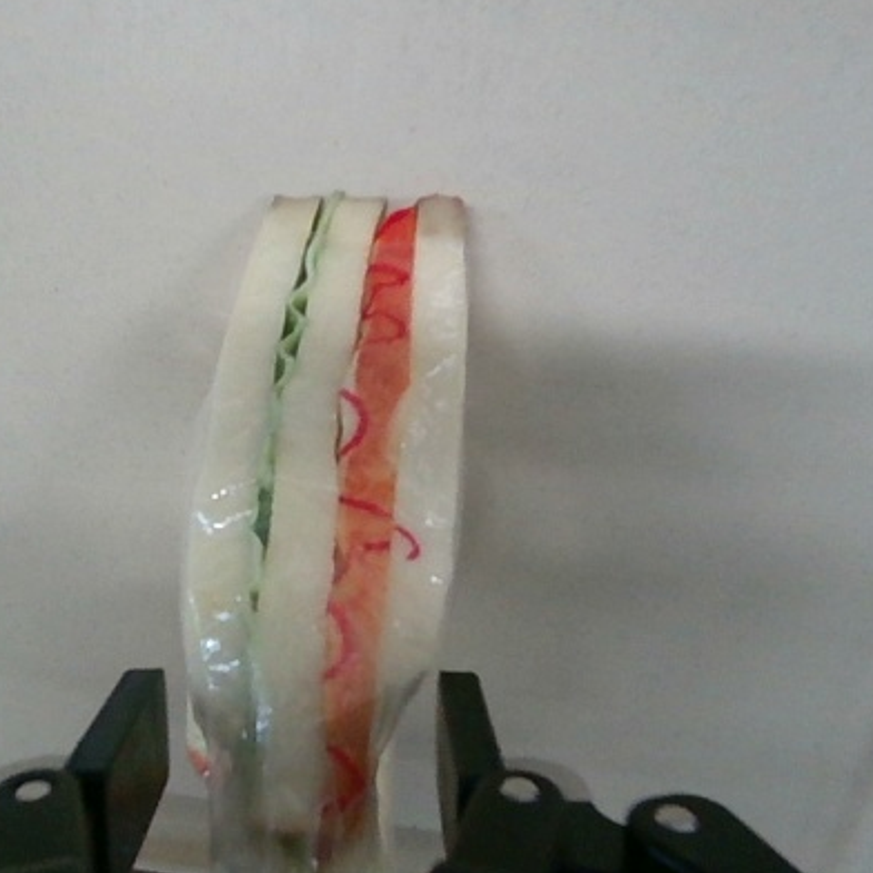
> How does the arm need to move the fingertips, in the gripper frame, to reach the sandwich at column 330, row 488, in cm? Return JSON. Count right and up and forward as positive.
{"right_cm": 0.5, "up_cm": 4.2, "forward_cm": 0.2}
